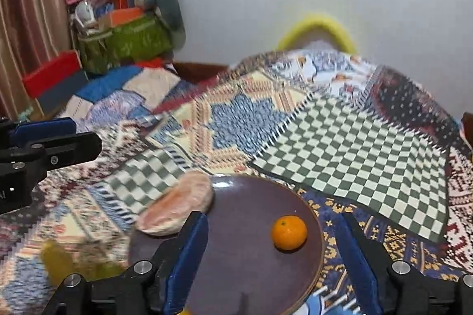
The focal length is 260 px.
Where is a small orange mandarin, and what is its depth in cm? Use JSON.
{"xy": [288, 232], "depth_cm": 22.5}
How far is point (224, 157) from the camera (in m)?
0.35
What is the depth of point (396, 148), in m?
0.35
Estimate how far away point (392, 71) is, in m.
0.51
